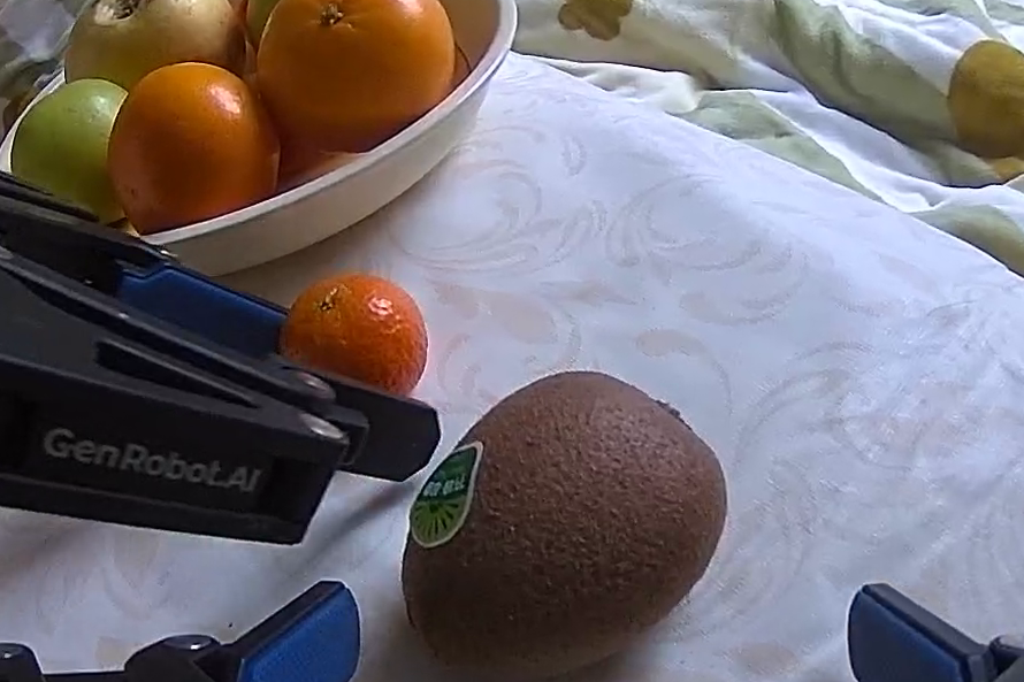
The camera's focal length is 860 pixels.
Shove the orange @ [193, 147] toward the kiwi: does it go left or right in this picture? Right.
With a barrier placed midway between the orange @ [193, 147] and the kiwi, which side of it in the image, right or left, would the arm reach to grab the orange @ [193, 147]? Left.
Suppose the bowl @ [314, 211] gets nudged to the right in the picture; would it end up more centred? Yes.
Is a rightward sweep from the image centre the one that risks meeting the bowl @ [314, 211]? No.
